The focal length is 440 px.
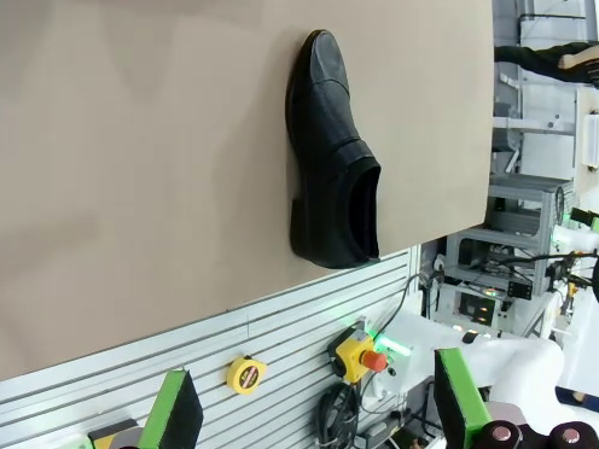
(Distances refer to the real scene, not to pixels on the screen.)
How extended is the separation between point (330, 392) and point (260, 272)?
0.46m

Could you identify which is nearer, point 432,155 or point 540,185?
point 432,155

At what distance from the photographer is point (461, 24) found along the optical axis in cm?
76.9

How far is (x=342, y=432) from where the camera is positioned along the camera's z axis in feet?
2.83

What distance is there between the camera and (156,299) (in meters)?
0.40

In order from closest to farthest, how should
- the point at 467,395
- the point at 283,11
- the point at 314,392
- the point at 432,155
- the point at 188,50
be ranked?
the point at 467,395, the point at 188,50, the point at 283,11, the point at 432,155, the point at 314,392

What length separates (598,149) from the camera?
2.03m

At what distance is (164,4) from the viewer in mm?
359

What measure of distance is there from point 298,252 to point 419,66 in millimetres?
383

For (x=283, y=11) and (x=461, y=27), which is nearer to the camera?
(x=283, y=11)

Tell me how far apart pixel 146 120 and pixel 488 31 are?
826 millimetres

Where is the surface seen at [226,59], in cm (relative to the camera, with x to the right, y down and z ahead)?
(-7.4, -16.6, 41.9)

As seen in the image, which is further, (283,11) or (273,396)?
(273,396)

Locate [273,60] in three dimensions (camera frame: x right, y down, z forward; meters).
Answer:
(-0.029, -0.180, 0.462)

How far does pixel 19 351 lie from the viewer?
30.9cm

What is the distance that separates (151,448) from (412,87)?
66.8 cm

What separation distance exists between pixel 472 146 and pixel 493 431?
86.7cm

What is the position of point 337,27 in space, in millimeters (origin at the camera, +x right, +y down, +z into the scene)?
(48, -253, 524)

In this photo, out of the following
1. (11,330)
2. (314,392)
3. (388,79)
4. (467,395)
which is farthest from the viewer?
(314,392)

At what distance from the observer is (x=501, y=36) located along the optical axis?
3.30m

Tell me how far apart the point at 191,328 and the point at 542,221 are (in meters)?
2.13

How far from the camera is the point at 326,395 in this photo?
84.0 centimetres

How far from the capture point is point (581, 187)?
199.8 cm
